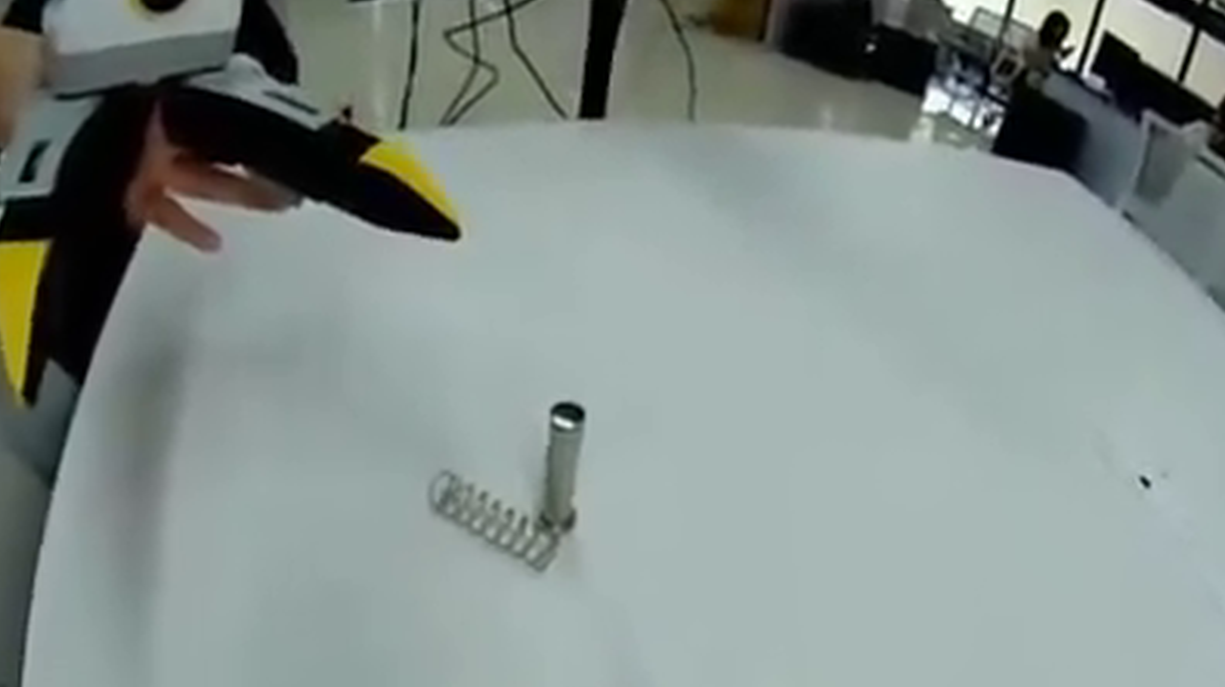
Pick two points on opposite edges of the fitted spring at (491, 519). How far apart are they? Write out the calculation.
True size ≈ 5.6 cm
Edge pixels: (430, 484), (554, 555)
Size in the image = √((554 − 430)² + (555 − 484)²) = 143 px
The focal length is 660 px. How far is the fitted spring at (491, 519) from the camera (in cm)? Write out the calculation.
Depth = focal length × true size ÷ size in the image = 660 × 5.6 ÷ 143 = 25.8 cm
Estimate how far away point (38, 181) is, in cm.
14.1
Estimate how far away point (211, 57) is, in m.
0.181
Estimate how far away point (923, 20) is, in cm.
380.0
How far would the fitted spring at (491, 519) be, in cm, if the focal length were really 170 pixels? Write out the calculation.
Depth = focal length × true size ÷ size in the image = 170 × 5.6 ÷ 143 = 6.7 cm
